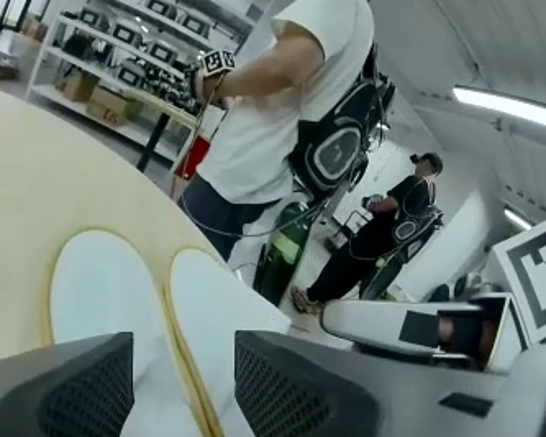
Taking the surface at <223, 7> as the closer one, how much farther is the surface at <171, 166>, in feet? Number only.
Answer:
2.6
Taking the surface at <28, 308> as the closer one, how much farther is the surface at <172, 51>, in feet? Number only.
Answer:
6.9
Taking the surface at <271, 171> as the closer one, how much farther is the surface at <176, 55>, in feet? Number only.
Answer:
5.2
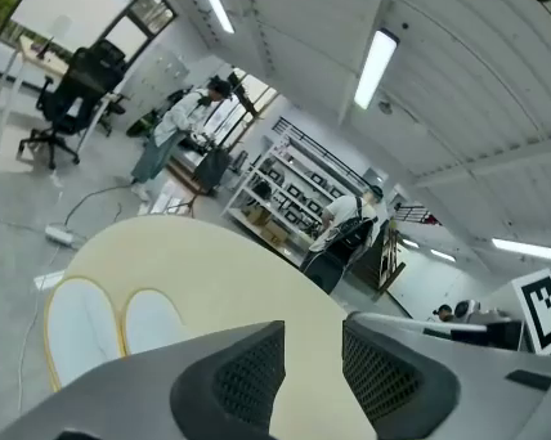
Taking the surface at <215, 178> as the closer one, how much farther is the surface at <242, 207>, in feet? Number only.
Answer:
5.4
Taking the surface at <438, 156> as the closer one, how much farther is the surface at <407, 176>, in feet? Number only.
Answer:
3.6
